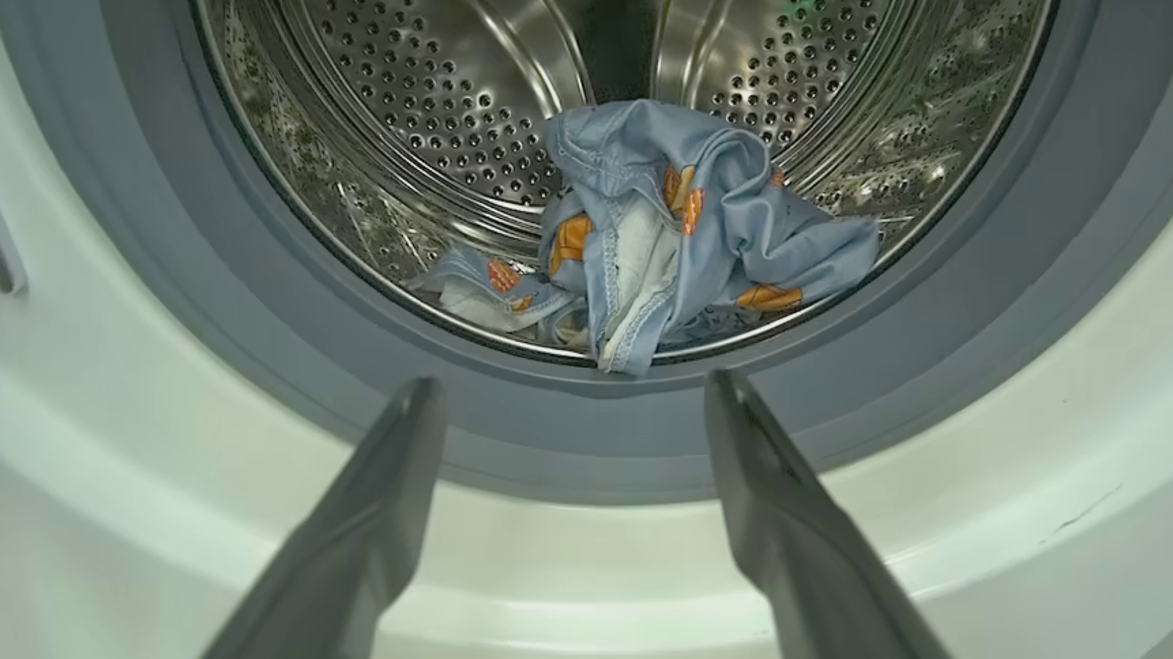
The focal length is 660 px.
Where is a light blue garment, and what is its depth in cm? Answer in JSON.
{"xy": [688, 248], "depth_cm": 27.7}
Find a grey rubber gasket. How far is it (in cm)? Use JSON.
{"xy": [568, 436], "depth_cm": 25.6}
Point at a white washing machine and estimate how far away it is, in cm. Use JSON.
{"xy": [1136, 330], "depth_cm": 21.6}
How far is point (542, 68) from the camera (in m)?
0.487
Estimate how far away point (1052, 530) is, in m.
0.253
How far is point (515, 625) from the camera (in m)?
0.284
